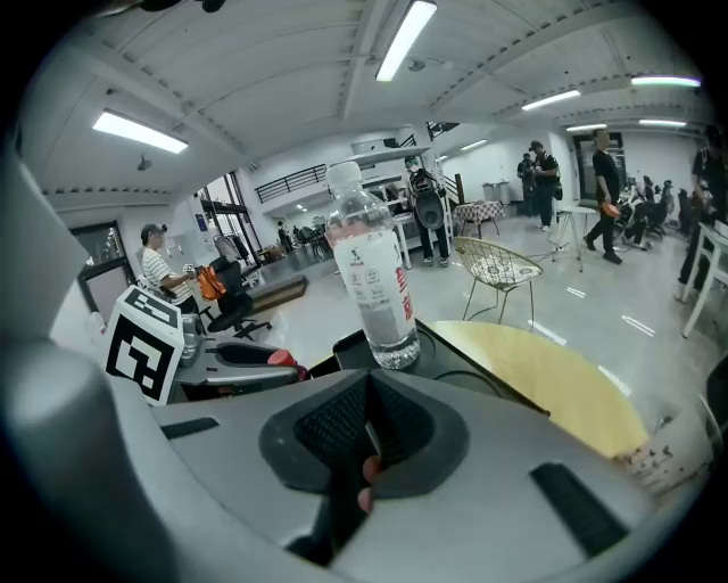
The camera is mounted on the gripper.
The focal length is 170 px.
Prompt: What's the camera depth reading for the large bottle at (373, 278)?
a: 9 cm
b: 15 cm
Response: b

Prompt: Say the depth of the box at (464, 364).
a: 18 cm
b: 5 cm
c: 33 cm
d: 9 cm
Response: a

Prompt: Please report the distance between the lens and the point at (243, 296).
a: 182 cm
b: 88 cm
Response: a

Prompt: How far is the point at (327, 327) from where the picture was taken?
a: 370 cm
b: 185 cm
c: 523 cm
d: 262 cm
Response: b

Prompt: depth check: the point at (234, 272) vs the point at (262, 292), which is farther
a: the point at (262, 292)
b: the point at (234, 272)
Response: a

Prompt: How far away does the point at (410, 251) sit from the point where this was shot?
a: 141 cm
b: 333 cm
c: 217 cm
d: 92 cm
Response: b

